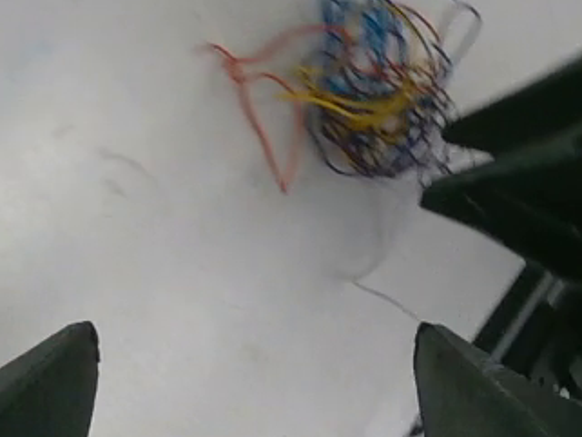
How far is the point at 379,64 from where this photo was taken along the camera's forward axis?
417 millimetres

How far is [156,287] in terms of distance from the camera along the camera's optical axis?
0.34 meters

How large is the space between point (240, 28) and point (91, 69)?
8.8cm

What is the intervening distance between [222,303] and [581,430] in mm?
283

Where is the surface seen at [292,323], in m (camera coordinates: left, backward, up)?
(-0.001, -0.389, -0.058)

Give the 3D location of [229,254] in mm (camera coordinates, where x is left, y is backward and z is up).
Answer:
(32, -366, -19)

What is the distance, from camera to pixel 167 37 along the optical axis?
35.2 centimetres

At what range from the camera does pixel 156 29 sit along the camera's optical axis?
0.35 meters

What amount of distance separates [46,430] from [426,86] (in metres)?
0.36

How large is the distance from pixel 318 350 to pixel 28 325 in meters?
0.16

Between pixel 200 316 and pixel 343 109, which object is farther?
pixel 343 109

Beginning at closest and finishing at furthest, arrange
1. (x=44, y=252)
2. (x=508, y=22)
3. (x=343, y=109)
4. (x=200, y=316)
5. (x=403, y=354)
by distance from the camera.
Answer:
(x=44, y=252) < (x=200, y=316) < (x=343, y=109) < (x=403, y=354) < (x=508, y=22)

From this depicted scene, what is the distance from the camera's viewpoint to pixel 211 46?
36.7 centimetres

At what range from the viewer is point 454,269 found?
47.0 centimetres

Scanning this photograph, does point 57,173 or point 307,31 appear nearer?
point 57,173

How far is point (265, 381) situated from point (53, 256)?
0.13m

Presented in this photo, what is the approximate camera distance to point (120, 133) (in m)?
0.33

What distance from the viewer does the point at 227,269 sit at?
14.38 inches

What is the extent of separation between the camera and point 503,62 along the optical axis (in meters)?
0.51

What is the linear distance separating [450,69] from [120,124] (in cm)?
23.9

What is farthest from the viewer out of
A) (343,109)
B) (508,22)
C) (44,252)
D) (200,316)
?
(508,22)

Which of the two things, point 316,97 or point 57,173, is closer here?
point 57,173

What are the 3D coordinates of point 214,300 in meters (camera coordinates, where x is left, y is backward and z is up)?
(0.039, -0.360, -0.042)
